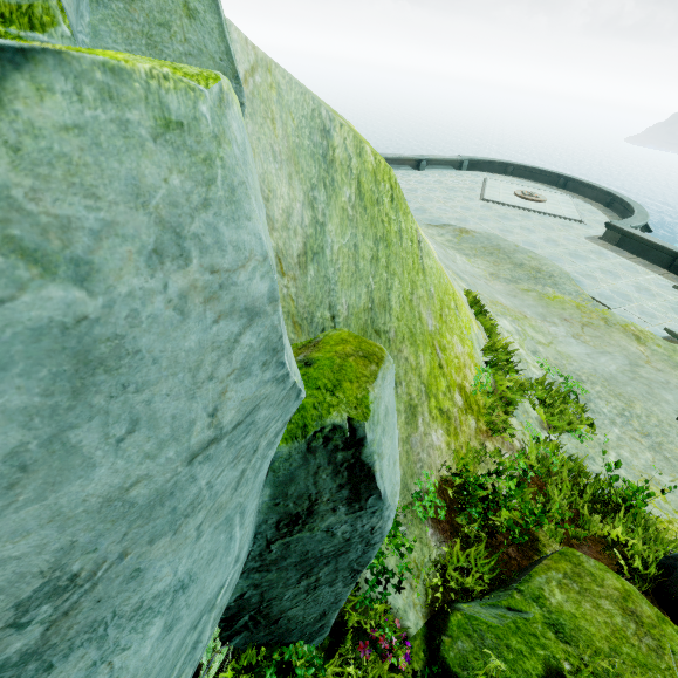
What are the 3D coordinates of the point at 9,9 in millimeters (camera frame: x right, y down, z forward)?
(-818, -820, 919)

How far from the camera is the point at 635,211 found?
2022cm

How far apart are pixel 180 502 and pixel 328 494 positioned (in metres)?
1.32

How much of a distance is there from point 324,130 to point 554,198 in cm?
2512

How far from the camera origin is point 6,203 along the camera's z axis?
639mm

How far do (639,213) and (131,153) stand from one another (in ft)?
86.2

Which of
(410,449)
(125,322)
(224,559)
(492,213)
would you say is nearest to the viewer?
(125,322)

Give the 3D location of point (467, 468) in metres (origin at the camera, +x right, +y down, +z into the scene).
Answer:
(1.69, 1.69, 4.93)

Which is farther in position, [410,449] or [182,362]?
[410,449]

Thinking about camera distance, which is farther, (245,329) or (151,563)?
(151,563)

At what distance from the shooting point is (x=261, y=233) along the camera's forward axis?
1094 millimetres

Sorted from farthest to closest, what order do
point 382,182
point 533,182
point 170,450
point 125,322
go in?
1. point 533,182
2. point 382,182
3. point 170,450
4. point 125,322

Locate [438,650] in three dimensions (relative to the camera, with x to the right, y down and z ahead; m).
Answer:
(1.01, 3.14, 3.88)

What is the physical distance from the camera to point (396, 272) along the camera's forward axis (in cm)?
443

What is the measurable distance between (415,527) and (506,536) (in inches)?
53.0

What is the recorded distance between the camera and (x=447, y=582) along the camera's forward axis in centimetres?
448

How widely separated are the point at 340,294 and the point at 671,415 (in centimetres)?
851

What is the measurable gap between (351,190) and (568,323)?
9329mm

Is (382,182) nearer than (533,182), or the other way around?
(382,182)

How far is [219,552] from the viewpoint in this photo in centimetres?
190

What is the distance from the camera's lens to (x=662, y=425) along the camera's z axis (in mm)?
7752

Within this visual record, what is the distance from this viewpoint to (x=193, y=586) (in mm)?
1780

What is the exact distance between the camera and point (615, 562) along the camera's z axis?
4673 mm
